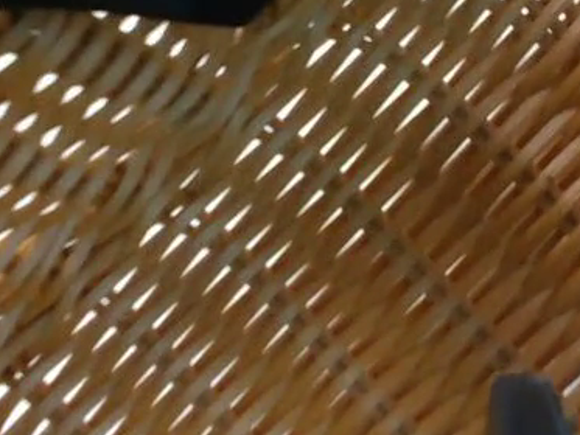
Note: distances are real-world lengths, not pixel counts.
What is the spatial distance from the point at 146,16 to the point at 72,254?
7.2 cm

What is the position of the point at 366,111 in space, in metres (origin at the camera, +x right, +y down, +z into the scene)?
(0.016, -0.022, 0.197)

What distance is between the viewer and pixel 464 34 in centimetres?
19.0

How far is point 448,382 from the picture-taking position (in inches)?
7.54

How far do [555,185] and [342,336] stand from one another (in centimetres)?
5.4

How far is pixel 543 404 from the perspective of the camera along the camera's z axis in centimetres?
10.6

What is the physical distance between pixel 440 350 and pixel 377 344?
0.044 feet

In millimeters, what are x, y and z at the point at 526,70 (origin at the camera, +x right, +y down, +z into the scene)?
(48, -30, 188)

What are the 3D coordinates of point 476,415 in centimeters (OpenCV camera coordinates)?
(3.7, 4.0, 18.9)

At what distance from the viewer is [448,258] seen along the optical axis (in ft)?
0.634

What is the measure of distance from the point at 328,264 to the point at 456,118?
0.133 feet

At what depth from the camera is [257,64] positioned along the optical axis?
192 millimetres

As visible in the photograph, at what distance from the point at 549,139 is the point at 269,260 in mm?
64

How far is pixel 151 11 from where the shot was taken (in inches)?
5.68

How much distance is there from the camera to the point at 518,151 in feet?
0.623

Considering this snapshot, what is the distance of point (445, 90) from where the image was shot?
193 millimetres

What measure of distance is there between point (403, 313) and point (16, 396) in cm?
8.6

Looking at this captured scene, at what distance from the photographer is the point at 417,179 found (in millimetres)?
196
